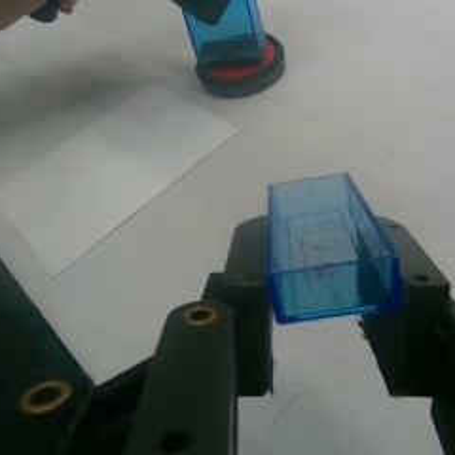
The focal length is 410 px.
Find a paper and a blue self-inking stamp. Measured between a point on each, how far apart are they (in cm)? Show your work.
Paper: at (97, 179), depth ≈ 27.7 cm
Blue self-inking stamp: at (239, 52), depth ≈ 29.4 cm
Difference across the image ≈ 13.3 cm
Depth difference = 29.4 − 27.7 = 1.7 cm
Straight-line distance = √(difference across the image² + depth difference²) = √(13.3² + 1.7²) = 13.4 cm
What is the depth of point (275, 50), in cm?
30.8
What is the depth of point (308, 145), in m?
0.261
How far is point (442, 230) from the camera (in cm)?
20.9
